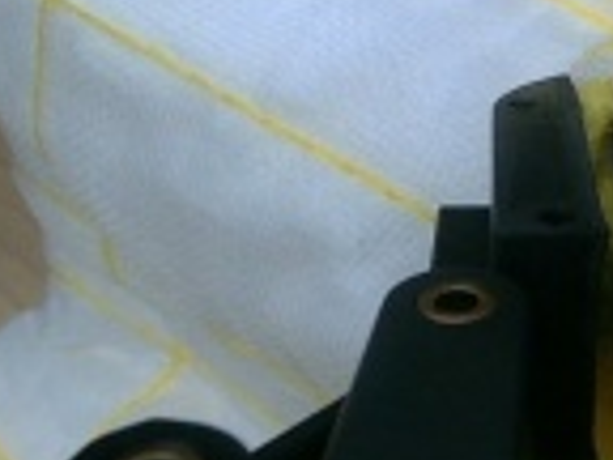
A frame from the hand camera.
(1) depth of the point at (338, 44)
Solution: approx. 4.0 inches
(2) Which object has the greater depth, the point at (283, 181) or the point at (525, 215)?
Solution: the point at (283, 181)
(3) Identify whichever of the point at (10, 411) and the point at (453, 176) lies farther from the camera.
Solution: the point at (10, 411)
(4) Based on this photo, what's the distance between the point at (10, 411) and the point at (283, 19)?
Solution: approx. 5.3 inches
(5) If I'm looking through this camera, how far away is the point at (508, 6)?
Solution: approx. 3.8 inches
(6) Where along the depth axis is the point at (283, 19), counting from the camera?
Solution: approx. 4.1 inches
